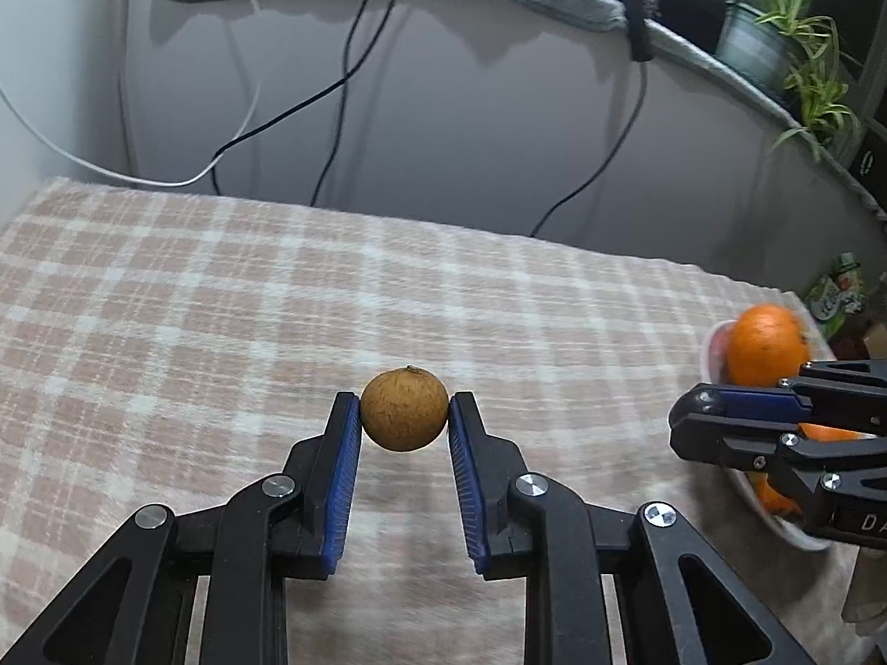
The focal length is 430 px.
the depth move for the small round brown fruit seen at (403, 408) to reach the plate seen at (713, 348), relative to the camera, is farther
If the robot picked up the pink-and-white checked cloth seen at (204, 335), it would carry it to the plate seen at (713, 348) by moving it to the right in the frame.
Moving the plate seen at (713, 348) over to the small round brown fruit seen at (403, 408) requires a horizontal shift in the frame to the left.
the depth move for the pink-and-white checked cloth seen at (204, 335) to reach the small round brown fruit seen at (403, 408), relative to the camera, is closer
